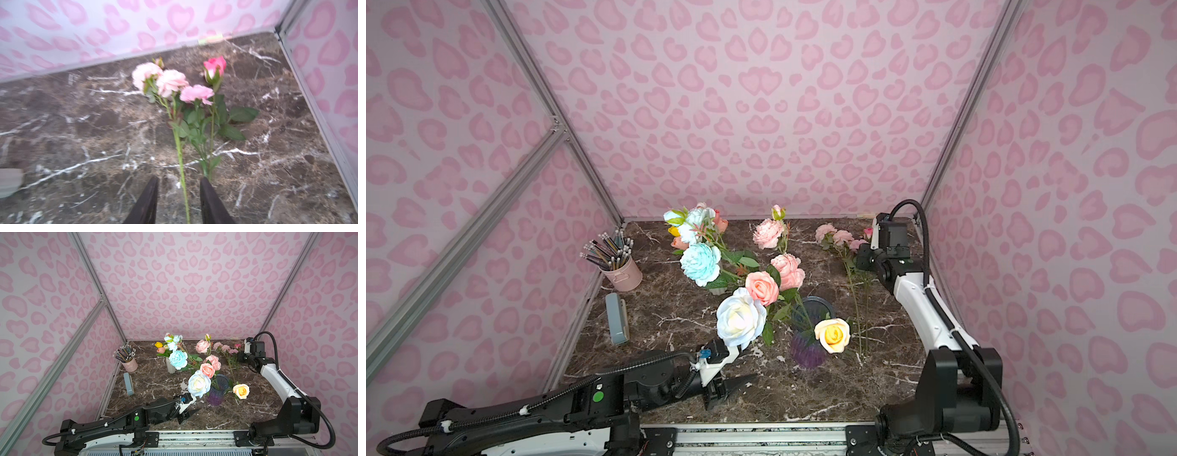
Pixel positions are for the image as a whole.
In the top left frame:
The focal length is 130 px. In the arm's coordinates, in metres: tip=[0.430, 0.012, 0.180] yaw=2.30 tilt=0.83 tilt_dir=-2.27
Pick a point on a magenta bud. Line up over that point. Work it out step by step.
Magenta bud: pixel (215, 65)
Going straight down, the gripper lands at: (191, 170)
Offset right in the image ≈ 0.061 m
Offset up in the image ≈ 0.207 m
Image right, in the arm's axes = (cos(yaw), sin(yaw)) = (cos(2.30), sin(2.30)) = (-0.666, 0.746)
Image up, in the arm's axes = (-sin(yaw), cos(yaw)) = (-0.746, -0.666)
Move = offset right × image right + offset up × image up = 0.061 × (-0.666, 0.746) + 0.207 × (-0.746, -0.666) = (-0.195, -0.092) m
New position = tip + move = (0.430, 0.012) + (-0.195, -0.092) = (0.235, -0.080) m
Length of the move = √((-0.195)² + (-0.092)²) = 0.216 m
Lined up already (within 0.02 m)? 0.216 ≥ 0.02, so no
